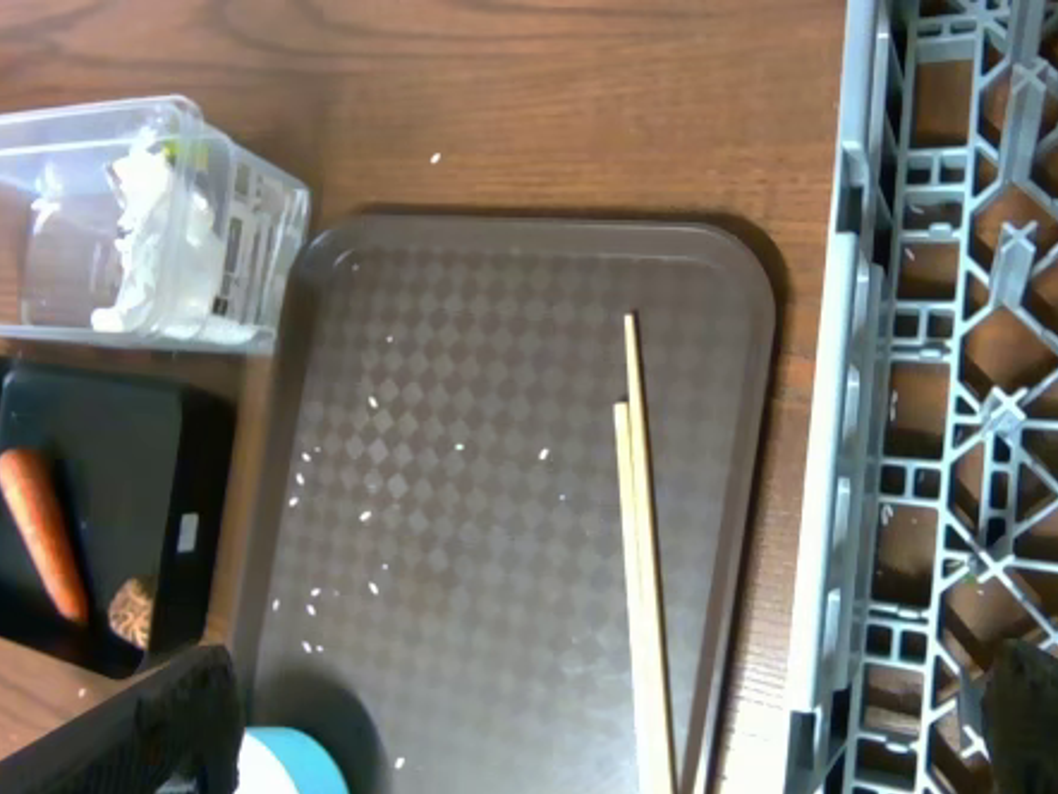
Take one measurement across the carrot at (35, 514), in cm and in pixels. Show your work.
Real size ≈ 12.7 cm
Endpoints: (17, 450), (66, 620)
Size in the image = √((66 - 17)² + (620 - 450)²) = 177 px
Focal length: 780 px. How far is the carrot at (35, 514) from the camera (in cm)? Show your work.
Depth = focal length · real size / size in the image = 780 · 12.7 / 177 = 56.0 cm
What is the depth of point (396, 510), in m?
0.44
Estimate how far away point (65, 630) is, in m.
0.53
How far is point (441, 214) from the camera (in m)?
0.45
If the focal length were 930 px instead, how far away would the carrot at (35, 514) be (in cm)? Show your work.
Depth = focal length · real size / size in the image = 930 · 12.7 / 177 = 66.7 cm
